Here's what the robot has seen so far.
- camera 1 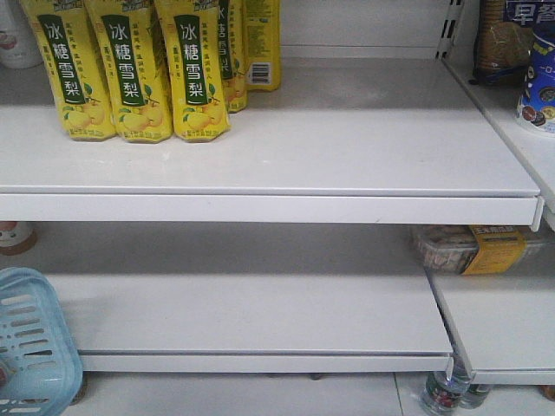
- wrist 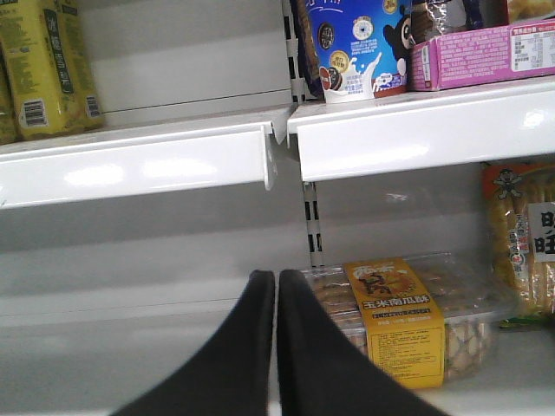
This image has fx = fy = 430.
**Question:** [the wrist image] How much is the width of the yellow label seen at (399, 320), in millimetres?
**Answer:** 72

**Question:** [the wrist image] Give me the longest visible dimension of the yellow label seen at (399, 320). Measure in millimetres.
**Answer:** 147

